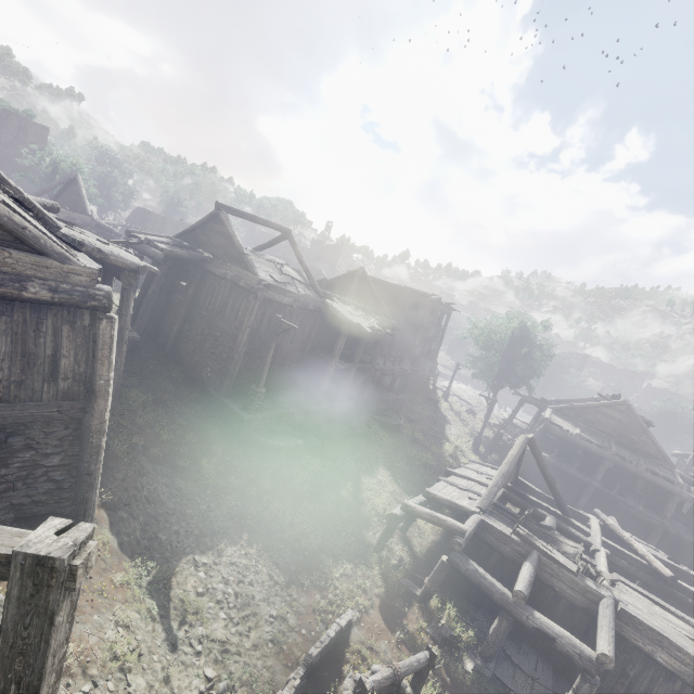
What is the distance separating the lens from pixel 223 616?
9.10 m

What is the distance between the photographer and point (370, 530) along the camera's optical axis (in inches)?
587

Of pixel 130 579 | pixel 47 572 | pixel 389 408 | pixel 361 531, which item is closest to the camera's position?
pixel 47 572

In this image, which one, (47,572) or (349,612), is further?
(349,612)

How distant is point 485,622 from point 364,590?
474 centimetres

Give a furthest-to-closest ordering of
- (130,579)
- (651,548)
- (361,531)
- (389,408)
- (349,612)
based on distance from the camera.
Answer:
(389,408) → (651,548) → (361,531) → (349,612) → (130,579)

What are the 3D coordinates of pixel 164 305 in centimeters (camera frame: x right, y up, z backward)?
(-1066, 244, -2025)

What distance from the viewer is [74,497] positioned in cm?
802

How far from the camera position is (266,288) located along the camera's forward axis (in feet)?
56.3

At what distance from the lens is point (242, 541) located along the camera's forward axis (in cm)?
1143

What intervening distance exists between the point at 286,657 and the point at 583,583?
9.99 m

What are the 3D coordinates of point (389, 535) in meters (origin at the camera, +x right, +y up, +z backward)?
(1.69, -7.40, -13.66)

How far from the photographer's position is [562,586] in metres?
12.0

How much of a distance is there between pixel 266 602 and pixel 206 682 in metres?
2.50

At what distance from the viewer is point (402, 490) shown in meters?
19.2

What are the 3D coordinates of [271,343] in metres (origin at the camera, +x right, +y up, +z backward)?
(-3.48, 0.18, -16.02)

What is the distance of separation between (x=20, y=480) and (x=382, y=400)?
67.5ft

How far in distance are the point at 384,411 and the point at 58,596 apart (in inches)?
970

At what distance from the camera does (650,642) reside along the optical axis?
10648 mm

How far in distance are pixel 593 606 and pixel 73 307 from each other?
1707 cm

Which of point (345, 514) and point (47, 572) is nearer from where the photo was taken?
point (47, 572)

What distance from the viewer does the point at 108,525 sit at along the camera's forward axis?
8.92m
